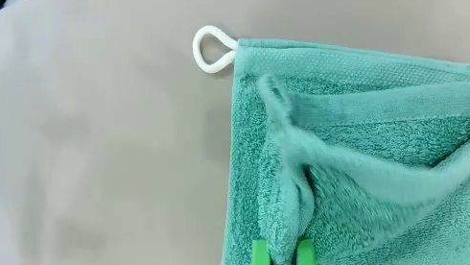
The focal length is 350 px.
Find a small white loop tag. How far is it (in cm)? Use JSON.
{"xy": [212, 31], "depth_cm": 20.5}
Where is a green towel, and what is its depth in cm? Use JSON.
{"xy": [391, 207], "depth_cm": 16.3}
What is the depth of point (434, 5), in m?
0.193
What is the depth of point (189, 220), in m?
0.227
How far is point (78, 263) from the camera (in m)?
0.243
